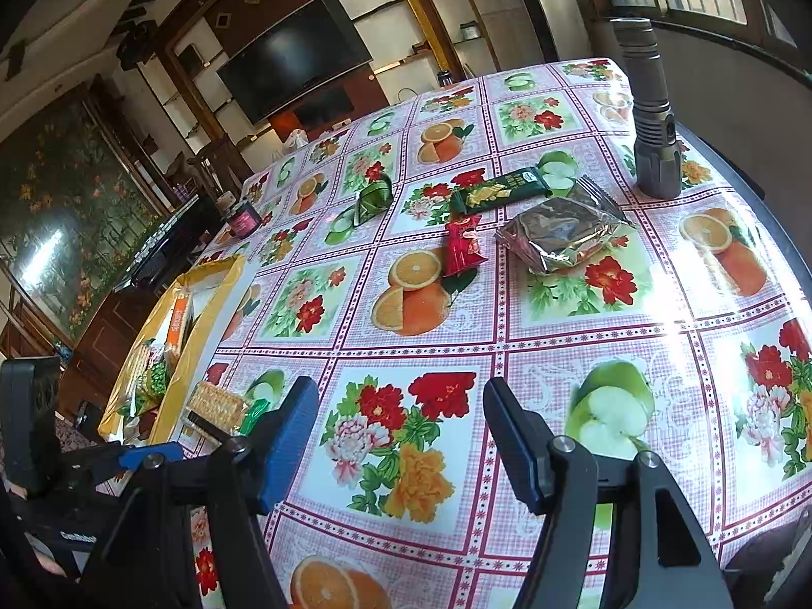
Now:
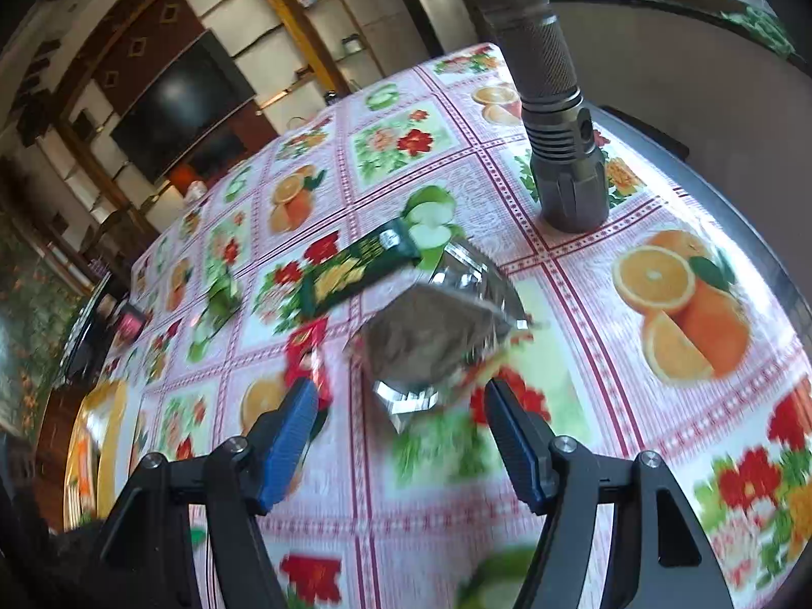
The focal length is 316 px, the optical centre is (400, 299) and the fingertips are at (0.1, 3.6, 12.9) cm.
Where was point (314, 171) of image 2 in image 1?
[462, 123]
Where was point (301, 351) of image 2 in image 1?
[463, 228]
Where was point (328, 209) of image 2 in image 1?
[475, 152]
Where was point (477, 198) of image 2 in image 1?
[593, 165]
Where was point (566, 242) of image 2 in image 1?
[651, 202]
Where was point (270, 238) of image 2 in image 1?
[418, 165]
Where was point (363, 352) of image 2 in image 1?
[515, 231]
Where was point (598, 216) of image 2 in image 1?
[673, 191]
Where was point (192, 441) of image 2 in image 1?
[324, 298]
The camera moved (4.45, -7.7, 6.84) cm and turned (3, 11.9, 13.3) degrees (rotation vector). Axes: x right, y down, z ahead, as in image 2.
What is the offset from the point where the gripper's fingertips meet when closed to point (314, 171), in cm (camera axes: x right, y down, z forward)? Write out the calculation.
Match in image 1: (462, 123)
Lens distortion: too large to triangulate
Depth by eye ≈ 31.2 cm
Right of the camera ≈ -9.3 cm
Down from the camera ≈ -13.8 cm
Offset = (right, down, depth) - fingertips = (-9.3, -13.8, 31.2) - (0.1, 3.6, 12.9) = (-9.4, -17.4, 18.3) cm
Between the fingers? no
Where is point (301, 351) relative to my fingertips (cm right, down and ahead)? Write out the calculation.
Match in image 1: (463, 228)
Lens distortion: small
Corrected for the turn = (463, 228) rotated by (-3, -11.9, -13.3) degrees = (381, 241)
Parallax in y = 241 - 351 = -110 px
Pixels from centre = 241 - 299 = -58 px
Depth = (focal length · move down - pixels from centre · move ahead) / parallax = (316 · (-7.7) - (-58) · 6.84) / (-110) = (-2433.2 - (-396.72)) / (-110) = -2036.48 / (-110) = 18.5 cm
Right of the camera ≈ -6.1 cm
Down from the camera ≈ 3.2 cm
Offset = (right, down, depth) - fingertips = (-6.1, 3.2, 18.5) - (0.1, 3.6, 12.9) = (-6.2, -0.4, 5.6) cm
Between the fingers? no
